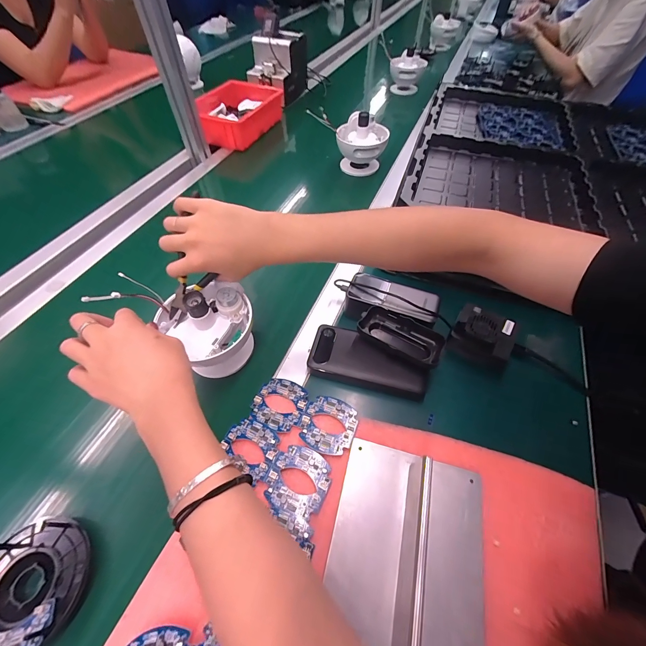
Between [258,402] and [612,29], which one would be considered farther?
[612,29]

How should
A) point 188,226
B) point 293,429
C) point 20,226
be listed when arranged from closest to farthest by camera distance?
point 188,226 → point 293,429 → point 20,226

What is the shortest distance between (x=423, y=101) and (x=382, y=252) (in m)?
1.05

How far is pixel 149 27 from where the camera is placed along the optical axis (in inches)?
22.19

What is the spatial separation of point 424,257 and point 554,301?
0.12 meters

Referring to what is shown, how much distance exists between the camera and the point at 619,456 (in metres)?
0.61

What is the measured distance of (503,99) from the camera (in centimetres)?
68.2

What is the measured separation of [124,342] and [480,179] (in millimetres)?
586

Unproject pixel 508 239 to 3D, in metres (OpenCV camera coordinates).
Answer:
(0.168, -0.076, 0.271)

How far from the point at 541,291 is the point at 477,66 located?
127.5 cm

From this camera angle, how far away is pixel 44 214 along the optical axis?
1023 millimetres

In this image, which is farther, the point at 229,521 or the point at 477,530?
the point at 477,530

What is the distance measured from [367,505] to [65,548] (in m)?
0.30

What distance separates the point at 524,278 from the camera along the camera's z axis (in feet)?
0.89

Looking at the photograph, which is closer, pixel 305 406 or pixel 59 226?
pixel 305 406

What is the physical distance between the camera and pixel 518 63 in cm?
110.1

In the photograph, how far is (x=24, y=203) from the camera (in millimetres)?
971

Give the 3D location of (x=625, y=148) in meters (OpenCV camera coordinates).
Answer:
(0.586, -0.339, 0.580)

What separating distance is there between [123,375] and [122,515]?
0.21 meters

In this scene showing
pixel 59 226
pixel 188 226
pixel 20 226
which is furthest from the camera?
pixel 59 226

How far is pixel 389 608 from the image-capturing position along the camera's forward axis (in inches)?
10.31

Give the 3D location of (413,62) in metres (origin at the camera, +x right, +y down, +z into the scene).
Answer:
(0.287, -0.822, 0.945)

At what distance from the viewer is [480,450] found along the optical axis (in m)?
0.34
